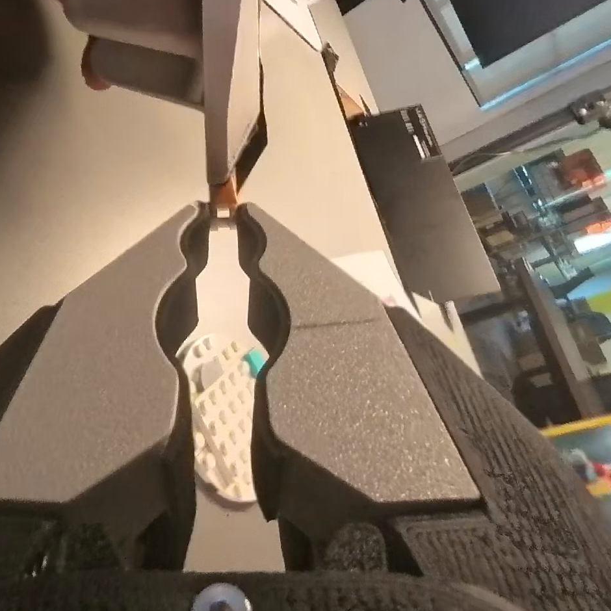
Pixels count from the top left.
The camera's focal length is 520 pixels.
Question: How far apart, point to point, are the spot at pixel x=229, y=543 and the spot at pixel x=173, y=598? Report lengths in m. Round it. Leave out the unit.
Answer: 0.14

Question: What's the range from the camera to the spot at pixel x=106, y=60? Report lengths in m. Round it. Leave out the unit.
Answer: 0.17

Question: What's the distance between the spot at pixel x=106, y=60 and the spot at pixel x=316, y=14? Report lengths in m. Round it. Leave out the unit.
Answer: 0.54

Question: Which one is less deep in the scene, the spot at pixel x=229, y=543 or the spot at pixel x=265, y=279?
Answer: spot at pixel x=265, y=279

